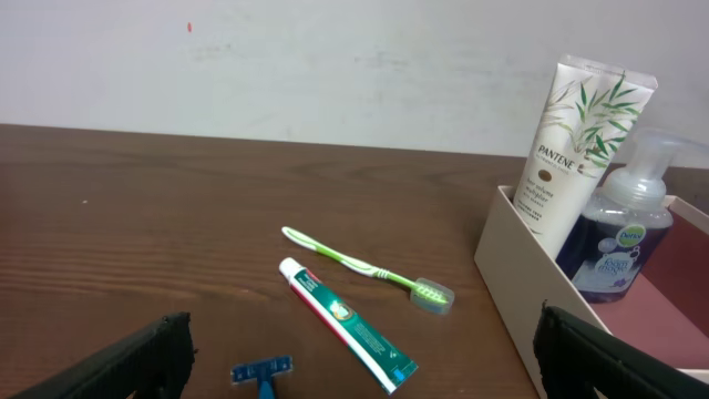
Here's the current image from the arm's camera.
Along the camera's viewing axis, the container wall at (543, 289) is 257 millimetres out.
Between the container wall at (543, 289) and pixel (676, 280), the distance is 201 millimetres.
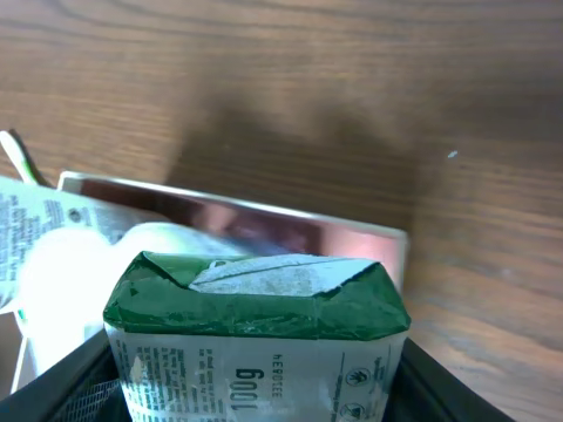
Along the camera's viewing axis, the green-and-white packet at (253, 334) is 66 millimetres out.
Between pixel (432, 366) and the green-and-white packet at (253, 334), the distance is 33 millimetres.
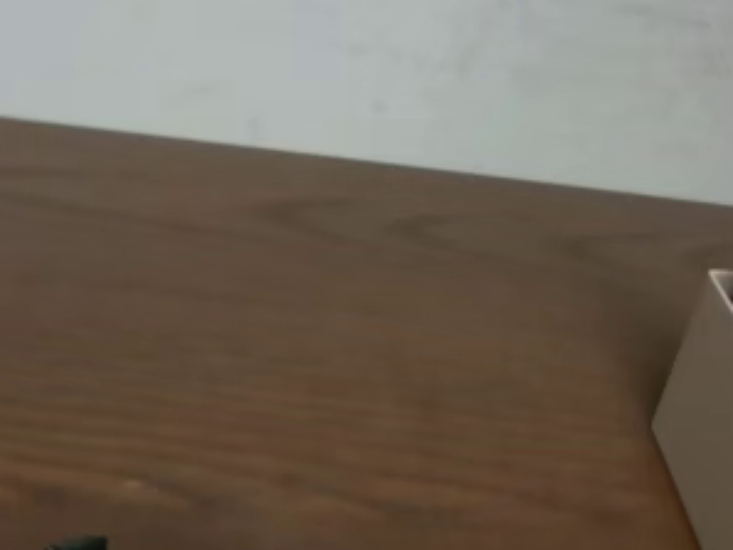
Along the camera's viewing axis, pixel (492, 455) is 357 millimetres out.
Between pixel (492, 455) and pixel (97, 166), the distance is 344 millimetres.
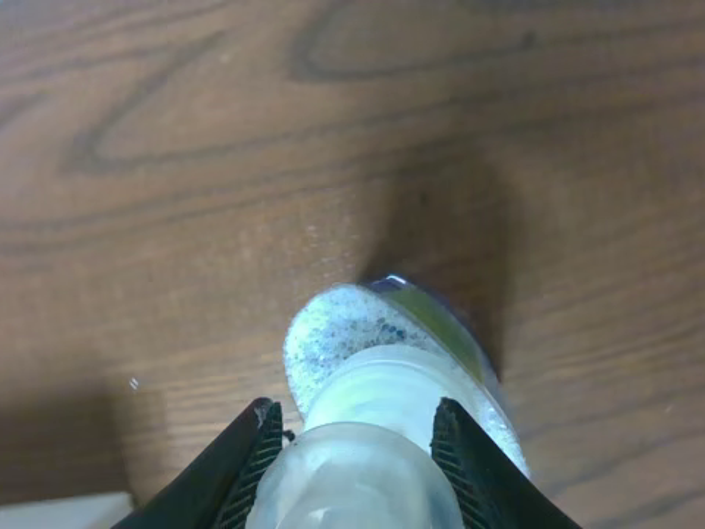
Along the camera's viewing axis, pixel (357, 282) is 234 millimetres out.
Between pixel (357, 282) and pixel (197, 500), the distance is 175 millimetres.
